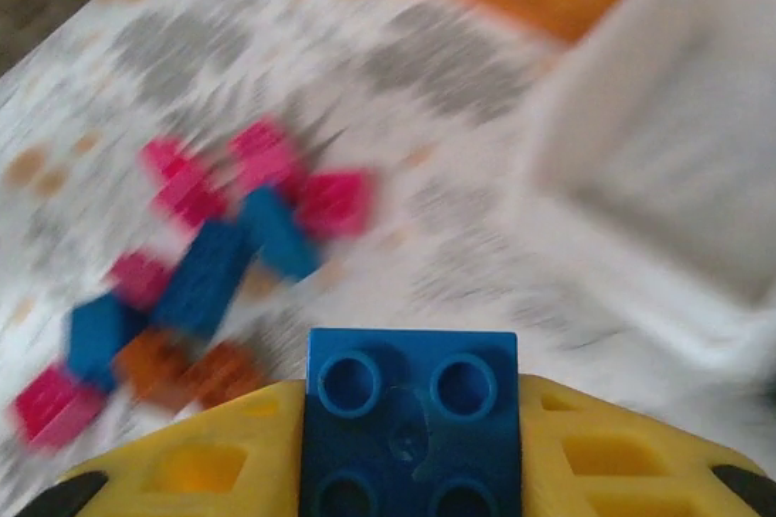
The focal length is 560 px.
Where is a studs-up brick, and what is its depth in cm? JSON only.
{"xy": [53, 409], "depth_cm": 28.2}
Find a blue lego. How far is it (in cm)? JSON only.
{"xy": [413, 446], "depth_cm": 7.8}
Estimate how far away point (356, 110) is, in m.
0.365
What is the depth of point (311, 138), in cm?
36.3
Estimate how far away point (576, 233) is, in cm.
23.2
